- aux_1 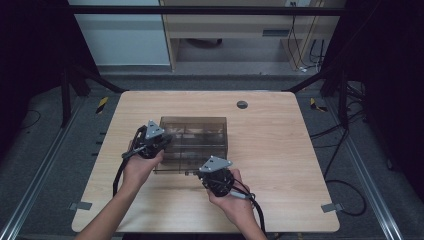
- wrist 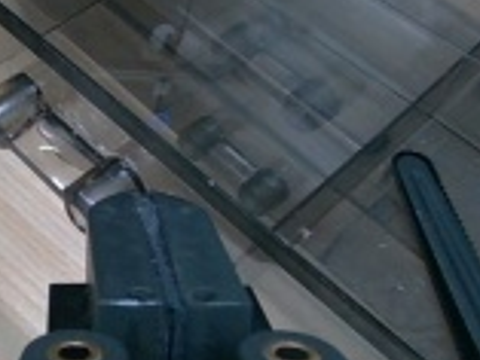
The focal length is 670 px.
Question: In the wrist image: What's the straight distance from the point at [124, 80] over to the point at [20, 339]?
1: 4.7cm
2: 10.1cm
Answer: 2

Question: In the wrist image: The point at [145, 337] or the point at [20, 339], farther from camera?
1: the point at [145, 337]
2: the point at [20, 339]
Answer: 2

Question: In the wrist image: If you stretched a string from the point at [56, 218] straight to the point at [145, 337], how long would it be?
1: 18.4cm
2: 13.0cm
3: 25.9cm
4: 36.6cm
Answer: 2

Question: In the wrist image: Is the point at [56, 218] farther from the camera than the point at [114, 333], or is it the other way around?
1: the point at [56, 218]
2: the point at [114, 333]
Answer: 1

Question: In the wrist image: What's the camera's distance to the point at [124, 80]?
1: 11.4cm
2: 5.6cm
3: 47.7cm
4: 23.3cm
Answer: 4

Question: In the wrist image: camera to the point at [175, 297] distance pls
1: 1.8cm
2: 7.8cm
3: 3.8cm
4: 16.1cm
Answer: 2

